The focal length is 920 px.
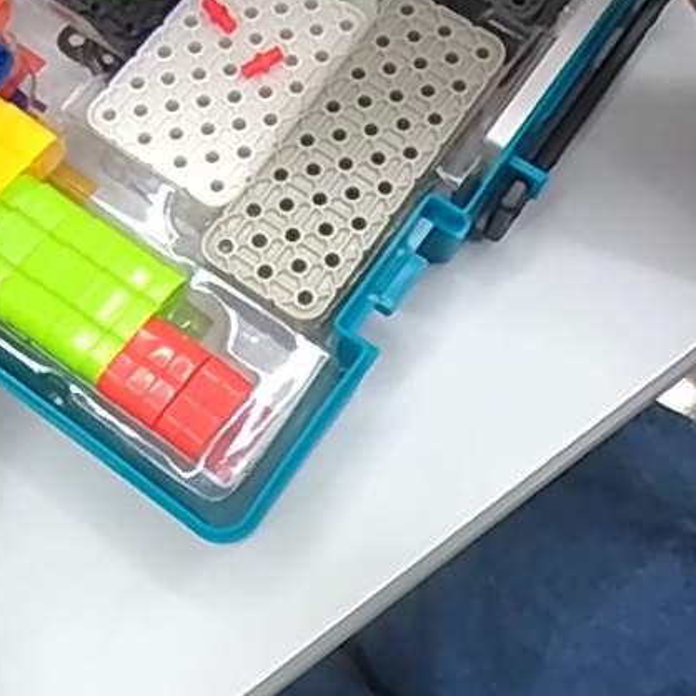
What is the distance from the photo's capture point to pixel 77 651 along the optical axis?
0.252 metres

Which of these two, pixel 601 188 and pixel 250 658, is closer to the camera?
pixel 250 658

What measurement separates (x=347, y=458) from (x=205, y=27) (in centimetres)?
13.2

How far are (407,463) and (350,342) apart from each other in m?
0.050

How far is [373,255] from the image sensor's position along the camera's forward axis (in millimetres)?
246

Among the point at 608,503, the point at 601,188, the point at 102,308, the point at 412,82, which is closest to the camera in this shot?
the point at 102,308

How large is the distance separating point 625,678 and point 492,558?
69 mm

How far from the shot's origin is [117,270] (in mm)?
240

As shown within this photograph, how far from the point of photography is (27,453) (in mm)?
264

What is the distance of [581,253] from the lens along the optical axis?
29.0cm

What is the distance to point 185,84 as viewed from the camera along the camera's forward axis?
10.33 inches

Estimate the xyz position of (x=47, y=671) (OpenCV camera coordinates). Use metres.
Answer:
(-0.083, 0.089, 0.251)

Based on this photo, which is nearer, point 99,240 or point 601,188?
point 99,240

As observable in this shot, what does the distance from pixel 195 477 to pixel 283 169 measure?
0.284ft

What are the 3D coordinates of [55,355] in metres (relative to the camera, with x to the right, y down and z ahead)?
(-0.075, 0.002, 0.235)

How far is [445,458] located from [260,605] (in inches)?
2.66

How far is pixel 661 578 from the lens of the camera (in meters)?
0.383

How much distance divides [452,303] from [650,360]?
0.061m

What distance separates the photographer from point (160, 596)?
25.9cm

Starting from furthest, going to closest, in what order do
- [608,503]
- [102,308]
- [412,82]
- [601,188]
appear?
[608,503]
[601,188]
[412,82]
[102,308]

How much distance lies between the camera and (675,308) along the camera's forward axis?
28.6cm

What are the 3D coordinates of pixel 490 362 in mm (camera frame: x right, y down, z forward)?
(42, 4, 279)
